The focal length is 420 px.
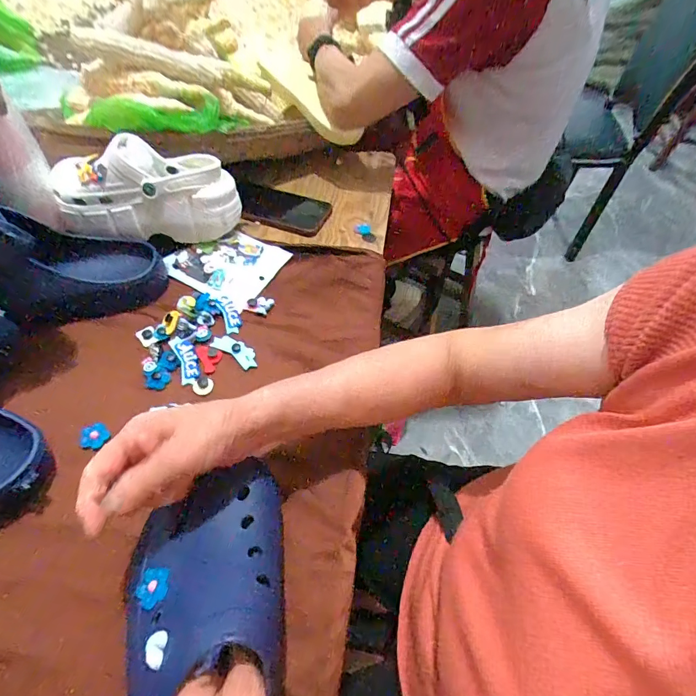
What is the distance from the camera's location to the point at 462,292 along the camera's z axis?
4.185ft

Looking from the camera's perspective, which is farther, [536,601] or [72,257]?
[72,257]

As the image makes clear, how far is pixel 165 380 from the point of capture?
46.2 cm

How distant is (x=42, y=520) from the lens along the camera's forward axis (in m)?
0.374

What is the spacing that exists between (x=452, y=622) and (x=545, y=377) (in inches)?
7.95

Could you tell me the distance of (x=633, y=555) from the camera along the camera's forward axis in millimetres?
203

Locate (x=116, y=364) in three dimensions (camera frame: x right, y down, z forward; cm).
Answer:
(-27.2, 2.0, 49.7)

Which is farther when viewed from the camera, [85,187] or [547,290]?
[547,290]

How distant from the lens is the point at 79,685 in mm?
312

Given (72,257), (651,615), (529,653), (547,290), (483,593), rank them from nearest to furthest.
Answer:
(651,615) < (529,653) < (483,593) < (72,257) < (547,290)

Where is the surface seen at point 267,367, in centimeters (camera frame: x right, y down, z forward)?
(-9.1, 2.2, 47.8)

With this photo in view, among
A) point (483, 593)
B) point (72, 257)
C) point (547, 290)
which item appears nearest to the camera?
point (483, 593)

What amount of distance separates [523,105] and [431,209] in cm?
21.6

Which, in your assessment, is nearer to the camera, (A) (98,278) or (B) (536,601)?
(B) (536,601)

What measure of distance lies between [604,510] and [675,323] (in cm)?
10.7

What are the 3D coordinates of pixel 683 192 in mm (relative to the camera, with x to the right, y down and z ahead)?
(1721, -799, 2166)

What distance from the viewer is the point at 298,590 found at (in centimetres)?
35.0

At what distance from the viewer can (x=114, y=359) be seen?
498mm

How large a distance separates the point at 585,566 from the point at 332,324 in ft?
1.188

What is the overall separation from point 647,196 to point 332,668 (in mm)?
2443

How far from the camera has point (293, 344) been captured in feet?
1.630

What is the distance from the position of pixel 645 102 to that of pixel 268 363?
1.767 meters

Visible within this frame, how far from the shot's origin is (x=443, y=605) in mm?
341
